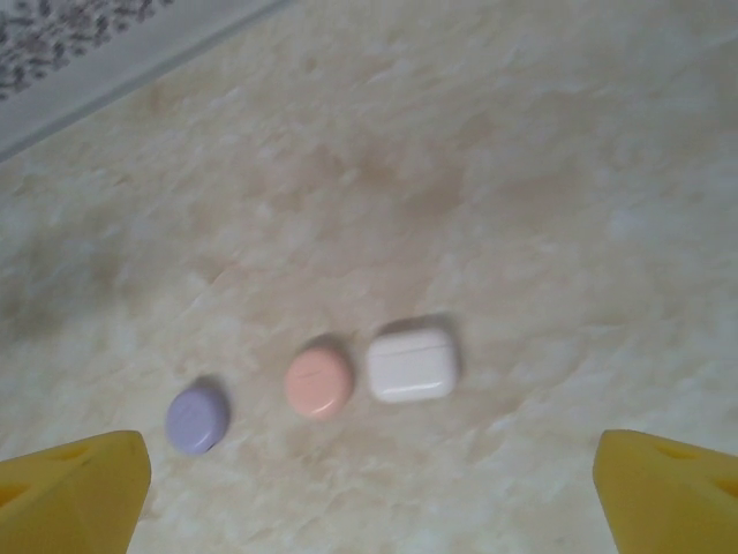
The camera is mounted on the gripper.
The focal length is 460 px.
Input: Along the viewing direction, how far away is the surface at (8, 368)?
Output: 0.45 m.
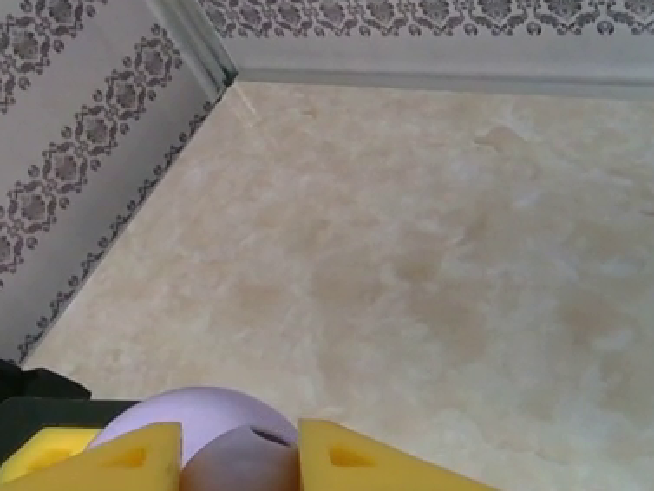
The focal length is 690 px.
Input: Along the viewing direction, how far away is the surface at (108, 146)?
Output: 0.80 m.
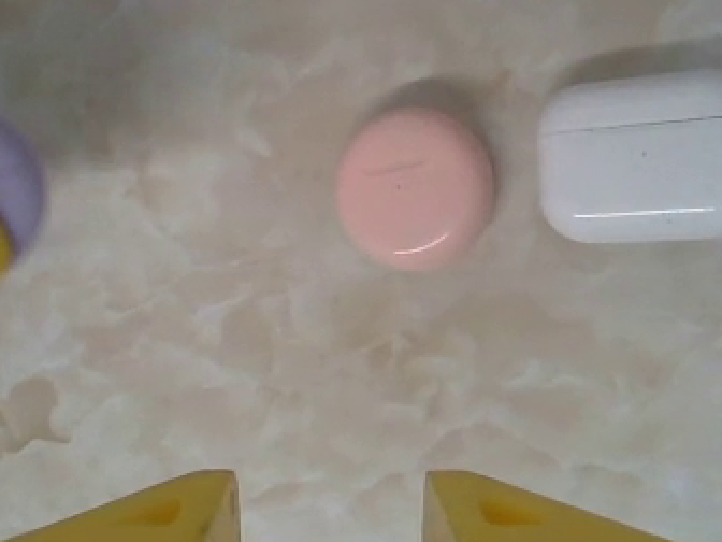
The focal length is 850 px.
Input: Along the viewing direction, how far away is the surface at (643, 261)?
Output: 0.24 m.
